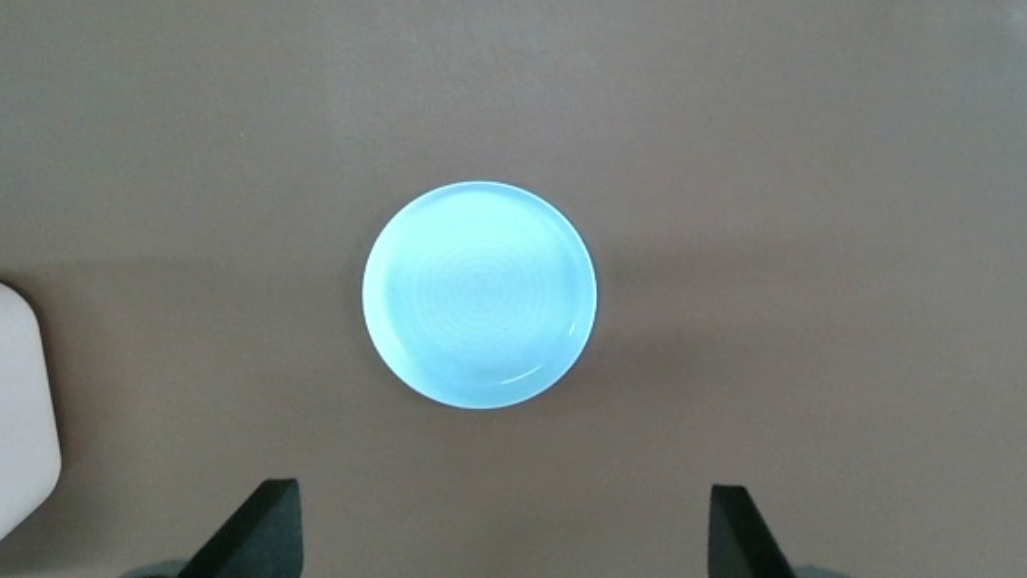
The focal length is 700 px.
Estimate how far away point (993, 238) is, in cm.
59.3
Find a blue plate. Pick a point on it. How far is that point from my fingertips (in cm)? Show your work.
Where the fingertips would meet: at (511, 501), depth ≈ 16.4 cm
Blue plate: at (478, 289), depth ≈ 56.8 cm
Forward = object depth - fingertip depth = 56.8 - 16.4 = 40.4 cm
Right of the fingertips ≈ -5.3 cm
Down from the fingertips ≈ -2.6 cm
Distance = √(forward² + right² + down²) = √(40.4² + (-5.3)² + (-2.6)²) = 40.8 cm
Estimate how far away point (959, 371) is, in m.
0.608
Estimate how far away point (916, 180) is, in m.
0.581
